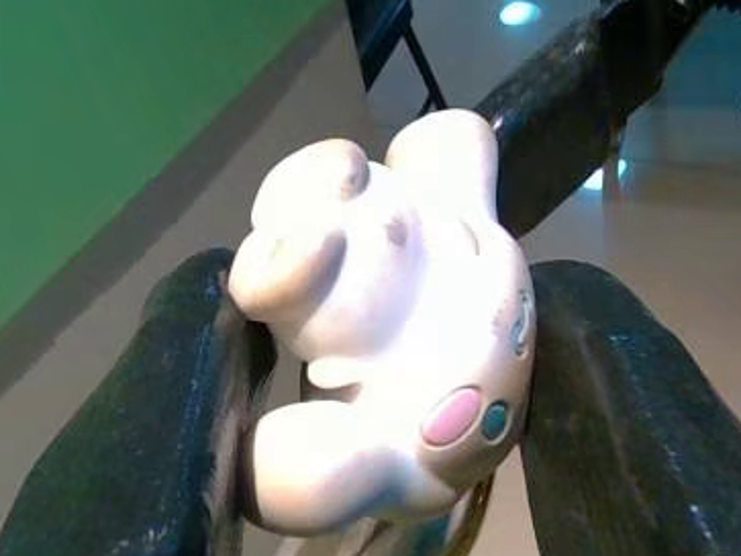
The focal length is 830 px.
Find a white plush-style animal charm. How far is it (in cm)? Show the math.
Pixel: (388, 326)
Opposite edges: (370, 161), (402, 517)
Size in pixels = √((402 − 370)² + (517 − 161)²) = 357 px
Physical size ≈ 3.8 cm
Distance = focal length × physical size ÷ size in pixels = 830 × 3.8 ÷ 357 = 8.8 cm
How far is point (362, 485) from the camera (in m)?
0.074
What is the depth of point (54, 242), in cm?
56.0
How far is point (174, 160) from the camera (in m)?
0.668
